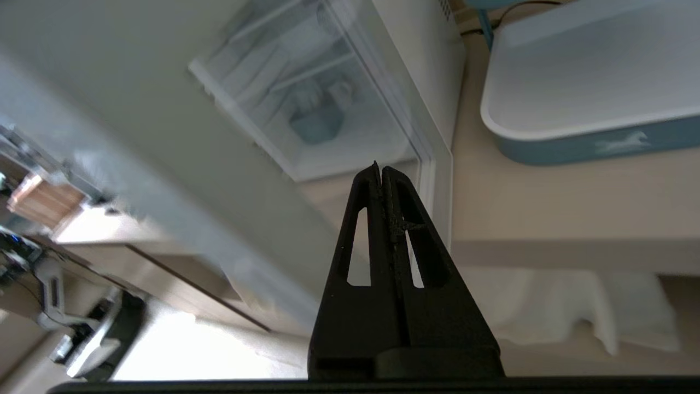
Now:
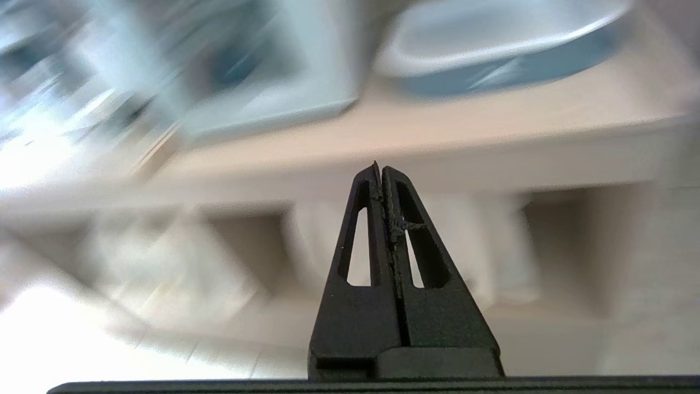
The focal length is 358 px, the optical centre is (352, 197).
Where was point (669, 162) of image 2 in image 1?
out of view
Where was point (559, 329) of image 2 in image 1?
out of view
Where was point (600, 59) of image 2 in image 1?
out of view
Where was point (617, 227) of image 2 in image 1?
out of view
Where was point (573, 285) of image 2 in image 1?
out of view
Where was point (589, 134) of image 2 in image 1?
out of view
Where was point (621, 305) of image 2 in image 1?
out of view
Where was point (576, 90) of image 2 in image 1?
out of view
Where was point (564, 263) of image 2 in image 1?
out of view
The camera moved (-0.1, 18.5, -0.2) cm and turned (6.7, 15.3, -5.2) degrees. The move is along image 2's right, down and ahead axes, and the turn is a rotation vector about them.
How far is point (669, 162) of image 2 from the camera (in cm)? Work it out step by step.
Same point in image 1: out of view, so can't triangulate
Depth: about 43.6 cm
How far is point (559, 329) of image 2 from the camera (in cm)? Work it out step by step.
Same point in image 1: out of view, so can't triangulate
Depth: about 75.9 cm
